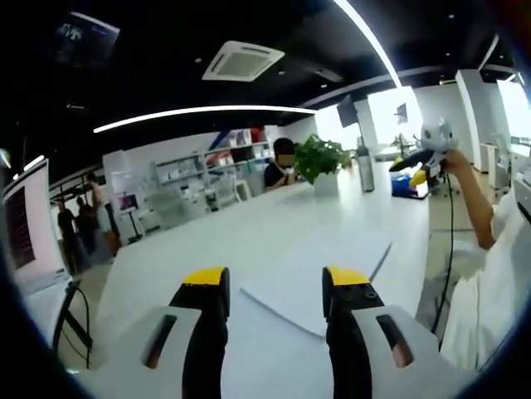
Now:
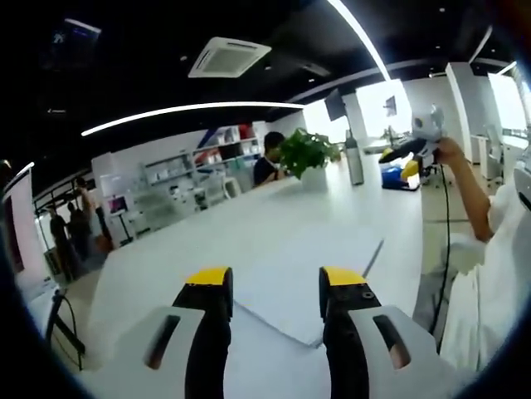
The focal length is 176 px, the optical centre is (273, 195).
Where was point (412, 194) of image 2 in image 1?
[420, 202]
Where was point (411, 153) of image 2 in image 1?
[420, 163]
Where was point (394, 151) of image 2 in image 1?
[404, 161]
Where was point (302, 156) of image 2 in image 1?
[315, 162]
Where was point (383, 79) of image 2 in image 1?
[394, 86]
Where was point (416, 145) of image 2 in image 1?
[425, 155]
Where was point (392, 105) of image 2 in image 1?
[402, 112]
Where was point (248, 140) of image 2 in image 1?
[260, 144]
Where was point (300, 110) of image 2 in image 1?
[312, 116]
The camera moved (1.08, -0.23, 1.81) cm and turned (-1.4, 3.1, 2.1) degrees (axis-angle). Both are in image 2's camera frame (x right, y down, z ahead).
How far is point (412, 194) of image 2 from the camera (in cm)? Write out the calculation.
Same point in image 1: (420, 202)
Lens distortion: too large to triangulate
Depth ≈ 49.8 cm
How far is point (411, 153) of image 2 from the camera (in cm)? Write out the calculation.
Same point in image 1: (420, 163)
Lens distortion: too large to triangulate
Depth ≈ 31.4 cm
